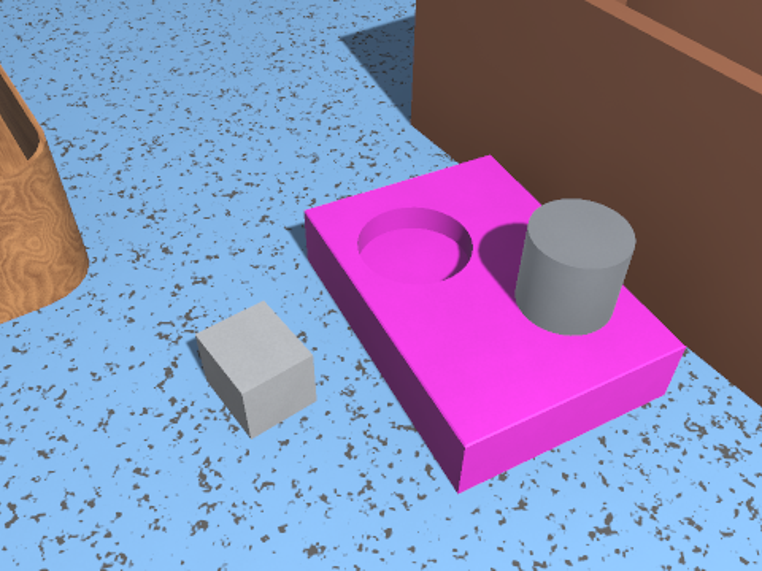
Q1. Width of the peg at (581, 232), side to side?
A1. 3.2 centimetres

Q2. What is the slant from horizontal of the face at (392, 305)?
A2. 0 deg

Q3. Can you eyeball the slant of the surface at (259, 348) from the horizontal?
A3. 0 deg

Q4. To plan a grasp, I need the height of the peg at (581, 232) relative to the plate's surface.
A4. 2.8 centimetres

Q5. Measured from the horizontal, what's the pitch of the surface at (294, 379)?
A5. 90 deg

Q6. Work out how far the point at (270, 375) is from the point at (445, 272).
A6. 7.6 centimetres

